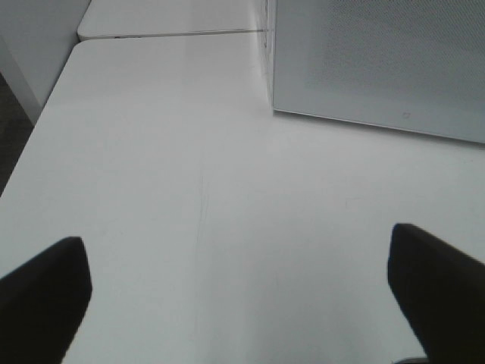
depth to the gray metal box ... 0.418 m.
